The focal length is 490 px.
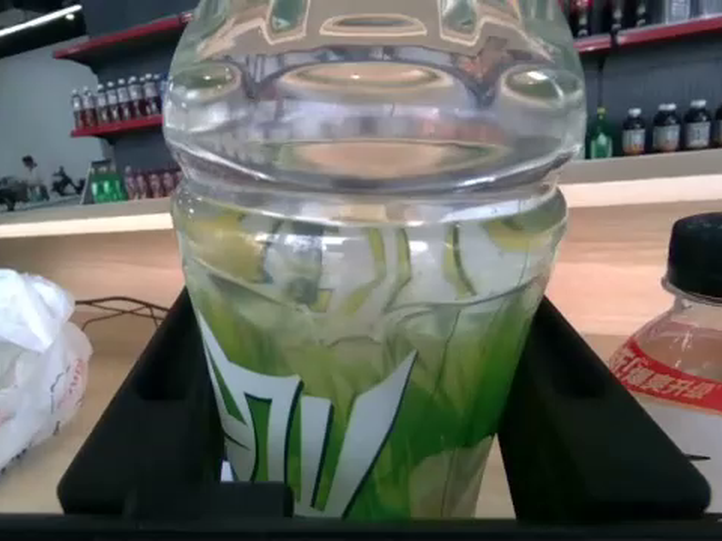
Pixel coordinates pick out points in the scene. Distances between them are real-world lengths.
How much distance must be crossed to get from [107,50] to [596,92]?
1.973m

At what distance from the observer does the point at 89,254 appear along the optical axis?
760 mm

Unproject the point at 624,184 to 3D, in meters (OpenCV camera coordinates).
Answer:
(0.203, -0.067, 0.401)

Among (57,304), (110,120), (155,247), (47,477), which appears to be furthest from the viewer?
(110,120)

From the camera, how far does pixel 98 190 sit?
223.1 cm

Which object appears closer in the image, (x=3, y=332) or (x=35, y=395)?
(x=35, y=395)

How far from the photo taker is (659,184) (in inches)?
15.25

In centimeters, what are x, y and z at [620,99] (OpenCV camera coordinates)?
(89.5, -59.3, 178.9)

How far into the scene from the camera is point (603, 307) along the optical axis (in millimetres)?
526

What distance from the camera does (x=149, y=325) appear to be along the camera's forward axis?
0.696 m

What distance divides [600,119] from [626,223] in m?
1.406

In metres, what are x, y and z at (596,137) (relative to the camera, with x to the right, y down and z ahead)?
(0.783, -0.446, 1.723)

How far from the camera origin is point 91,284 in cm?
78.3

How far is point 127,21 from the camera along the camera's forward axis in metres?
2.023

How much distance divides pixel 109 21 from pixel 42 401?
2.180 meters

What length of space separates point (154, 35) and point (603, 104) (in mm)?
1753

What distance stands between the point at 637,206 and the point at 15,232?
0.775 meters

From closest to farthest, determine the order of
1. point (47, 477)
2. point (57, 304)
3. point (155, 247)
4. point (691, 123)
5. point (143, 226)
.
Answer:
1. point (47, 477)
2. point (57, 304)
3. point (143, 226)
4. point (155, 247)
5. point (691, 123)

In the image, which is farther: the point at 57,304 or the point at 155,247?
the point at 155,247

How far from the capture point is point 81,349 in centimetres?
48.7

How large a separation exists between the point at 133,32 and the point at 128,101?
0.293 meters

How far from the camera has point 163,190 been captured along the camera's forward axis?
218.8 centimetres

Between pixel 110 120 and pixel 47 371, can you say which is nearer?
pixel 47 371
